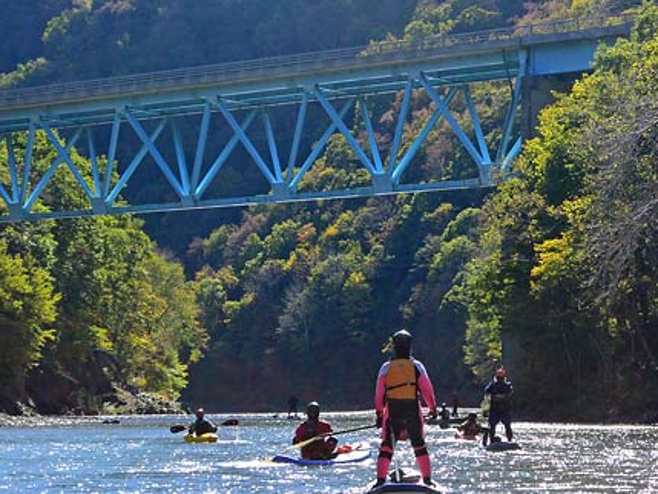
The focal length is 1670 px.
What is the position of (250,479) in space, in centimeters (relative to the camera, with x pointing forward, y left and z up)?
(2449, 115, -341)

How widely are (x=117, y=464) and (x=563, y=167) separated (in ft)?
90.3

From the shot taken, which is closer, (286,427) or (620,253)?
(620,253)

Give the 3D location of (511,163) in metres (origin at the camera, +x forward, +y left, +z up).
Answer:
(60.13, -6.61, 3.03)

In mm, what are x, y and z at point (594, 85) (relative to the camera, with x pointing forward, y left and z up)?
(53660, -8584, 5235)

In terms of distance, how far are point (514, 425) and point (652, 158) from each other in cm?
1606

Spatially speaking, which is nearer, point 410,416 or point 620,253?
point 410,416

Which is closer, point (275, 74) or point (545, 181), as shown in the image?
point (545, 181)

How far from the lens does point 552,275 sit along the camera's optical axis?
5051cm

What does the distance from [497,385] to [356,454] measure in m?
5.72

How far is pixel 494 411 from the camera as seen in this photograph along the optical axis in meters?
32.0

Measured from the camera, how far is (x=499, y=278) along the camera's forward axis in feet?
185

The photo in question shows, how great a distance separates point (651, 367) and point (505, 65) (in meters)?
14.8

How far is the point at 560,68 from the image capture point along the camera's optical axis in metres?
59.6

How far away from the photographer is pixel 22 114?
73555mm

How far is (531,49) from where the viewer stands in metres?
59.8

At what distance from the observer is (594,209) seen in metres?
36.5

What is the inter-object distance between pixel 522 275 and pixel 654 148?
23.4 m

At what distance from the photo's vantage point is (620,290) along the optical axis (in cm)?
4533

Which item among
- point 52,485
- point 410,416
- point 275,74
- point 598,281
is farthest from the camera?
point 275,74

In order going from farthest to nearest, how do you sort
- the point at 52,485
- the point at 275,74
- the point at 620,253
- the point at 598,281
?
the point at 275,74, the point at 598,281, the point at 620,253, the point at 52,485

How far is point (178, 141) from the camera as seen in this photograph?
2541 inches

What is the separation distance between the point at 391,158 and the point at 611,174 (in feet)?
78.0
